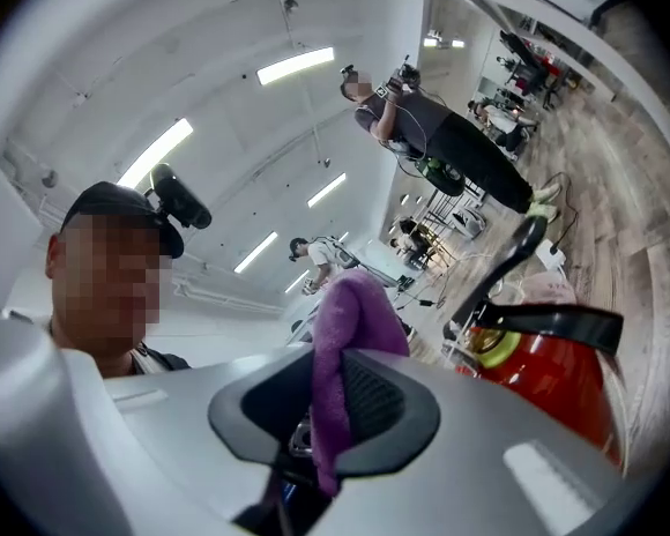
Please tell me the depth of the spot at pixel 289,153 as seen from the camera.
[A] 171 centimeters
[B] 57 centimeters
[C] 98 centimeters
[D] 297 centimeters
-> D
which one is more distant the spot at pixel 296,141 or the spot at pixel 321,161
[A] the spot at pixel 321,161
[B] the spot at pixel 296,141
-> A
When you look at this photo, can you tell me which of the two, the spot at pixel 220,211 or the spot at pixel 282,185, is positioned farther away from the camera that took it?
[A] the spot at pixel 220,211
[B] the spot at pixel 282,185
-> B
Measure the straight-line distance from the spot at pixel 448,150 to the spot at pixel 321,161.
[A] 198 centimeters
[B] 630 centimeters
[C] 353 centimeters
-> C
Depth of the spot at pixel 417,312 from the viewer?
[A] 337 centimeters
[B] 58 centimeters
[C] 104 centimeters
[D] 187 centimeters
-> D
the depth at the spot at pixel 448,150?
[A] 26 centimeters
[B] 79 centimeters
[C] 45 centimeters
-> B
